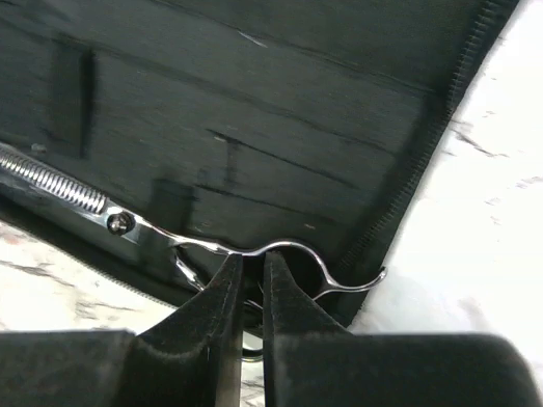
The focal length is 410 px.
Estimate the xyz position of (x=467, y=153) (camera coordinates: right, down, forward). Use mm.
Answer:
(61, -16, 126)

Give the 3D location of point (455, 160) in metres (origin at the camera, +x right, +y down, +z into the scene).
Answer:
(0.058, -0.014, 0.128)

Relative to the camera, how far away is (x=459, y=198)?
0.130 meters

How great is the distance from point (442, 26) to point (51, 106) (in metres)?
0.135

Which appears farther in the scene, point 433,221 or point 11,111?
point 11,111

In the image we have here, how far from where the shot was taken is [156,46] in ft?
0.435

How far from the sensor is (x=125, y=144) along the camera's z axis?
14.7cm

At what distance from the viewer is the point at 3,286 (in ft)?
0.627

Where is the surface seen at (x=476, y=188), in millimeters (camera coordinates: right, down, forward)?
(65, -5, 128)

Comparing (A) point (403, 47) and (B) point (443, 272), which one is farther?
(B) point (443, 272)

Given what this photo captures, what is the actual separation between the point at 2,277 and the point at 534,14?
0.760ft

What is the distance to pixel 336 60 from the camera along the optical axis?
0.120 meters

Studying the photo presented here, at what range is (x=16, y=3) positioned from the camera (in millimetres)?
141

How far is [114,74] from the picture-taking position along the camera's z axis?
14.0 cm

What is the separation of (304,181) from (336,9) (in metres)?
0.051

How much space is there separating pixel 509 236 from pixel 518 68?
5.1 centimetres

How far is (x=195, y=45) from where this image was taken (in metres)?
0.129

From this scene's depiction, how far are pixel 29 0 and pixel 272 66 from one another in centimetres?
8.9

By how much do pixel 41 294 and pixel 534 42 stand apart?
214 mm

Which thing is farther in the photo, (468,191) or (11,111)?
(11,111)

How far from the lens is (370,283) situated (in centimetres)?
14.0
